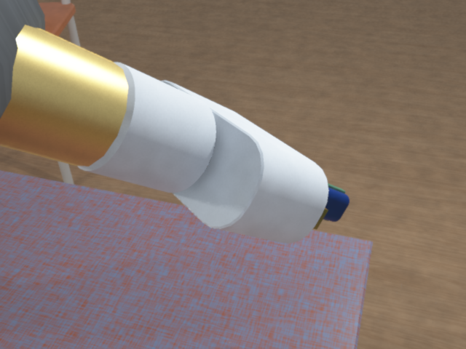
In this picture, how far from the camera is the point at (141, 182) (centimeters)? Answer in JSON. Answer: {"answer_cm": 24.5}
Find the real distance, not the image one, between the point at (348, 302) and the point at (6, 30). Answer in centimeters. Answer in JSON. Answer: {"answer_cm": 34.8}
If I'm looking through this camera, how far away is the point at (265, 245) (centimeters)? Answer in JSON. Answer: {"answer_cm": 48.8}
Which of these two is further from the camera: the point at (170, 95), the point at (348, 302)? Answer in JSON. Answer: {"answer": "point at (348, 302)"}
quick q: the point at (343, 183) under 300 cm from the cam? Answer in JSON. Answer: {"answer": true}
